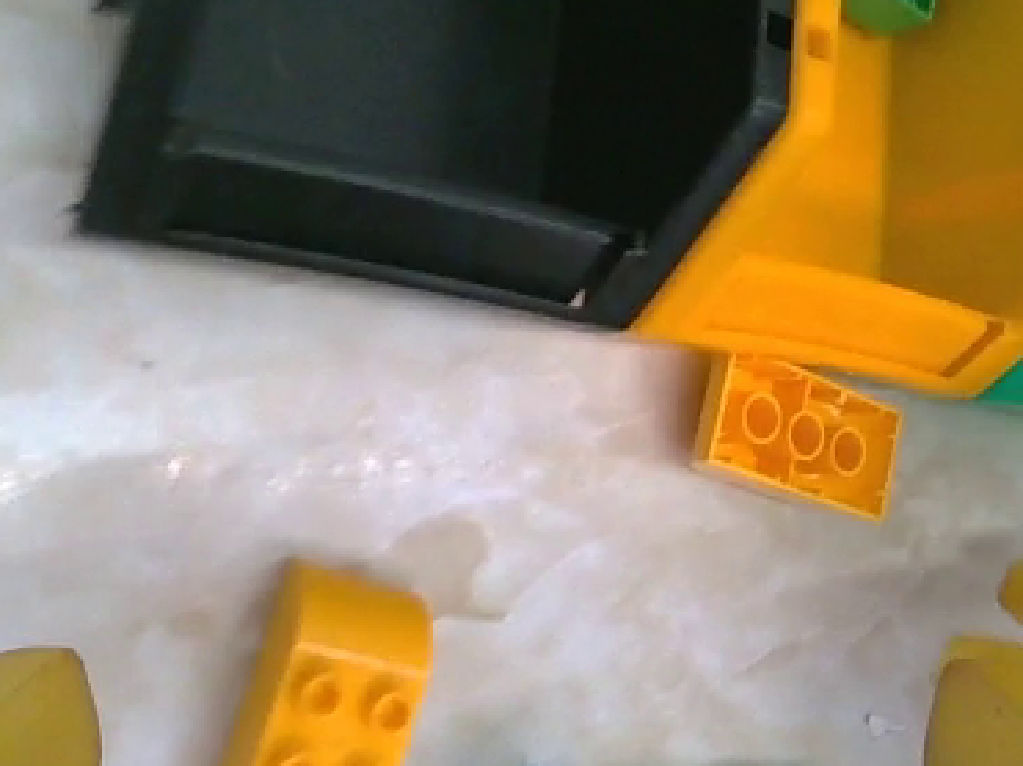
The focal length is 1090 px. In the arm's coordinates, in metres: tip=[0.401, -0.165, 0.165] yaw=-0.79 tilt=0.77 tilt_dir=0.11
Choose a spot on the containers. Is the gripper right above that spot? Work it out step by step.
Containers: pixel (825, 293)
Going straight down, the gripper lands at: (127, 555)
Gap right in the picture ~ 0.149 m
Gap up in the picture ~ 0.061 m
Picture right, in the arm's axes = (cos(yaw), sin(yaw)) = (cos(-0.79), sin(-0.79)) = (0.704, -0.710)
Picture up, in the arm's axes = (-sin(yaw), cos(yaw)) = (0.710, 0.704)
Move = gap right * picture right + gap up * picture up = 0.149 * (0.704, -0.710) + 0.061 * (0.710, 0.704) = (0.148, -0.063) m
New position = tip + move = (0.401, -0.165) + (0.148, -0.063) = (0.549, -0.228) m
Length of the move = sqrt(0.148**2 + (-0.063)**2) = 0.161 m
Lined up (within 0.02 m)? 0.161 >= 0.02, so no
